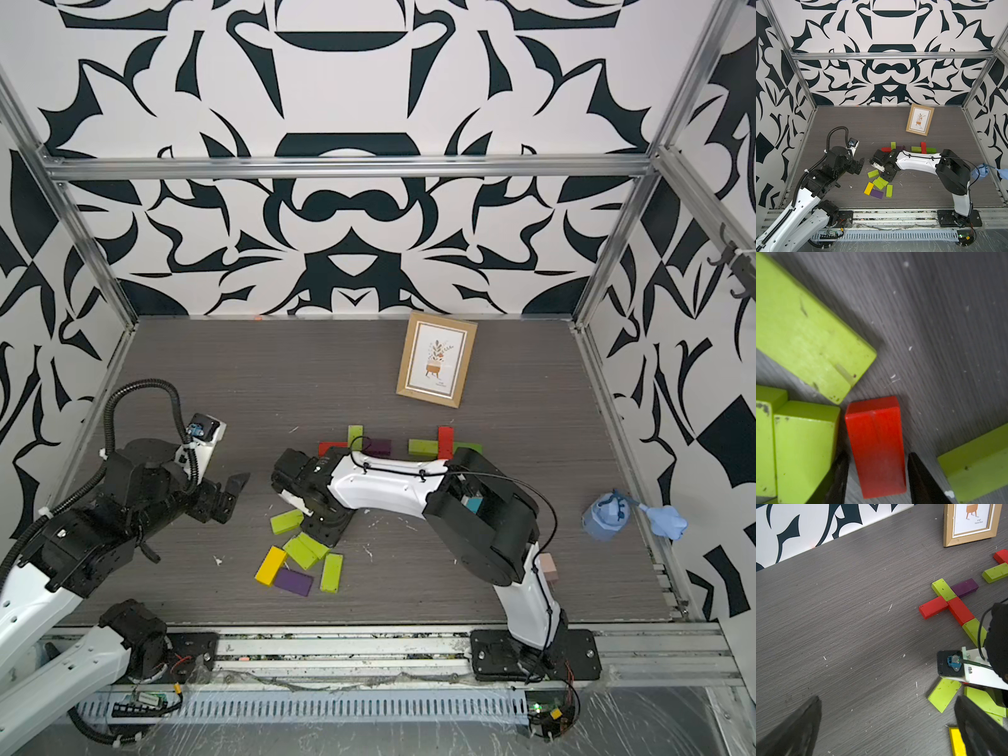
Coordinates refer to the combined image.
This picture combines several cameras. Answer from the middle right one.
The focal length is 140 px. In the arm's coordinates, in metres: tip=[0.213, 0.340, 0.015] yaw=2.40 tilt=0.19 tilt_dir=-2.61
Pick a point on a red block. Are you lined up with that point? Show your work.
Red block: at (875, 437)
Where the gripper would land: (881, 459)
Gap right in the image ≈ -0.004 m
Gap up in the image ≈ 0.026 m
Image right, in the arm's axes = (cos(yaw), sin(yaw)) = (cos(2.40), sin(2.40)) = (-0.737, 0.675)
Image up, in the arm's axes = (-sin(yaw), cos(yaw)) = (-0.675, -0.737)
Move = gap right × image right + gap up × image up = -0.004 × (-0.737, 0.675) + 0.026 × (-0.675, -0.737) = (-0.015, -0.022) m
Target = tip + move = (0.213, 0.340) + (-0.015, -0.022) = (0.198, 0.318) m
Length of the move = √((-0.015)² + (-0.022)²) = 0.027 m
Lined up (within 0.02 m)? 0.027 ≥ 0.02, so no
